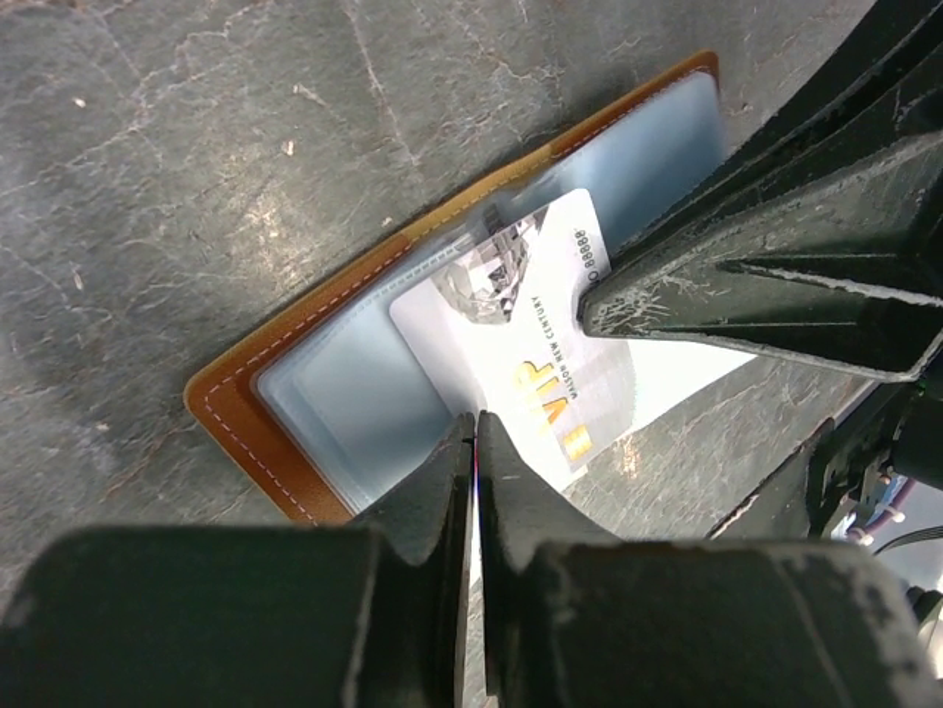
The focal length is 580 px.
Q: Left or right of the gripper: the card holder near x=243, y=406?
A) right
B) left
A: B
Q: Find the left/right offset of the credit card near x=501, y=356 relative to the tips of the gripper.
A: Right by 0.7 cm
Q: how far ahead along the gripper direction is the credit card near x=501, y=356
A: 1.2 cm
